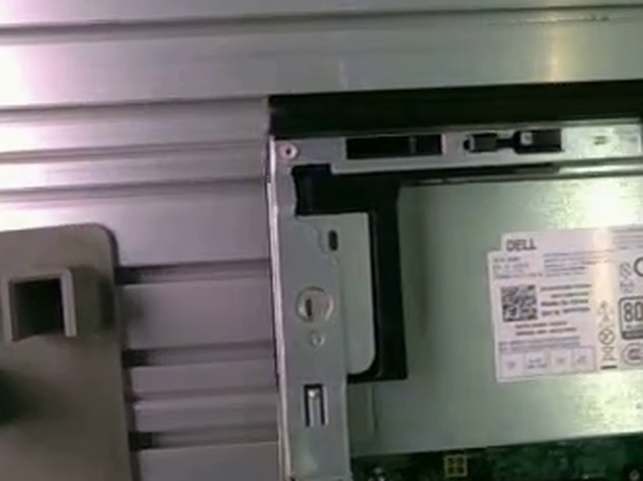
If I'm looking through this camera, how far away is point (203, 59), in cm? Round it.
37 centimeters

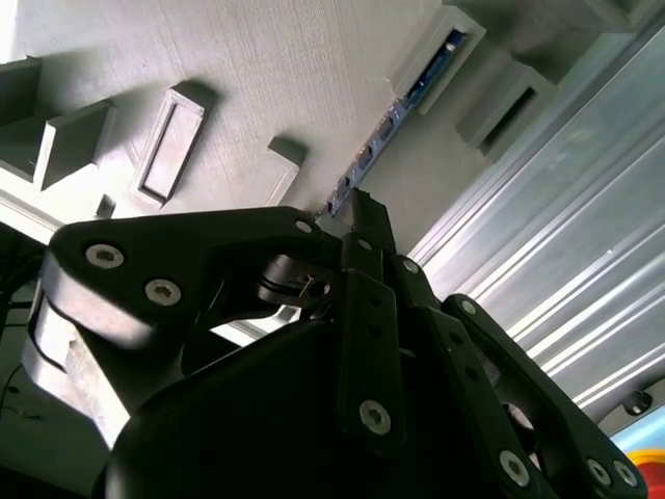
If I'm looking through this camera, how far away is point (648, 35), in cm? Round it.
16 centimeters

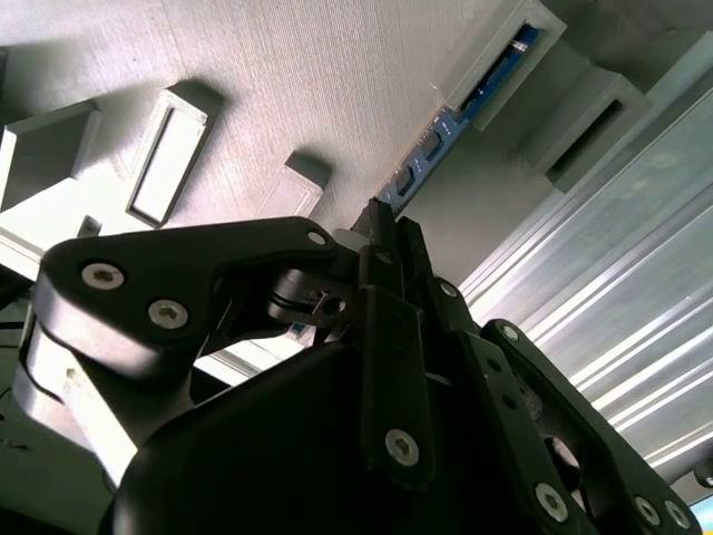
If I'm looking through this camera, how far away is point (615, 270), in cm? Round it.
19 centimeters

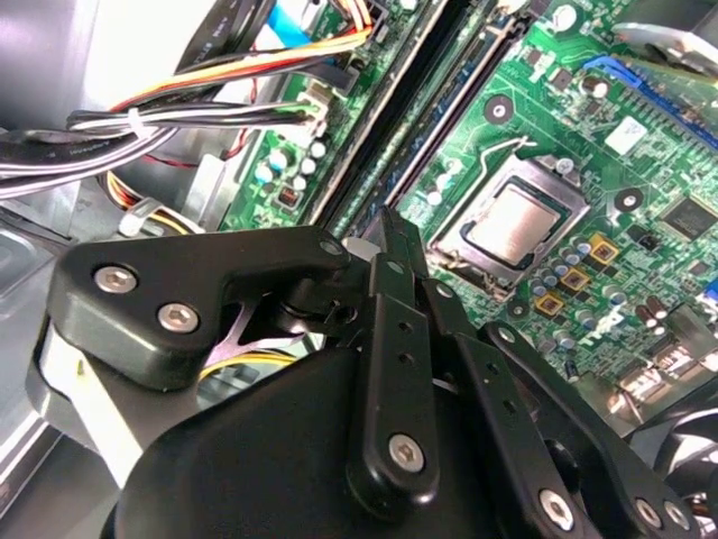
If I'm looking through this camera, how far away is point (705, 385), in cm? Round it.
19 centimeters

